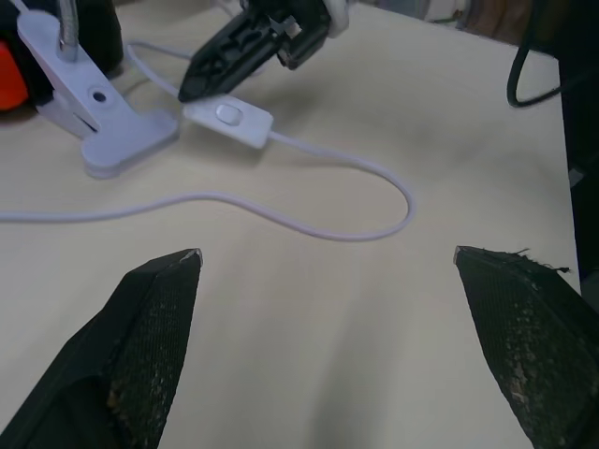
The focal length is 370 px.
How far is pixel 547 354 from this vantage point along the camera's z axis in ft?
0.22

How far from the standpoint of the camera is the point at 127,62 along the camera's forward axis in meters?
0.33

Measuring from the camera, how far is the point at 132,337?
62mm

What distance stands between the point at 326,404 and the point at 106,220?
0.16 m

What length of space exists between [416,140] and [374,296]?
0.17 meters

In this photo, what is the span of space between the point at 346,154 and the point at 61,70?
20.5cm

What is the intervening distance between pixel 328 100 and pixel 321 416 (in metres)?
0.27

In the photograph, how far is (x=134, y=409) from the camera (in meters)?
0.06

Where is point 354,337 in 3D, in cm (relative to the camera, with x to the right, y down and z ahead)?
(2.8, 5.6, 18.6)

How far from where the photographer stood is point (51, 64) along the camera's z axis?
0.24 m

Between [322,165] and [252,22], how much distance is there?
105 millimetres

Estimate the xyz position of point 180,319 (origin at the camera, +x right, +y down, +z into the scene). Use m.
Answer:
(-0.028, 0.022, 0.086)

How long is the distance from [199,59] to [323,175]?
0.372 ft

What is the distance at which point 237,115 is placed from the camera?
0.804 ft

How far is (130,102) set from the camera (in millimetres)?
295

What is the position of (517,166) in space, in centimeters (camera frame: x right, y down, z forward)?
(18.7, -5.2, 31.4)

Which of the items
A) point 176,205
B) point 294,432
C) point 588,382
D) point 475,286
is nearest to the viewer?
point 588,382

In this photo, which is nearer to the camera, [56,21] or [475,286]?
[475,286]

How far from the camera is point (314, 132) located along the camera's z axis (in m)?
0.30

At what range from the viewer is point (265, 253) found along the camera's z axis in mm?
215

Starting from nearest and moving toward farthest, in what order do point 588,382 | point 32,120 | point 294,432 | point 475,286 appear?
point 588,382 < point 475,286 < point 294,432 < point 32,120

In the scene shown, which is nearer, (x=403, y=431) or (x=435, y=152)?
(x=403, y=431)

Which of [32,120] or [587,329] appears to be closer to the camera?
[587,329]
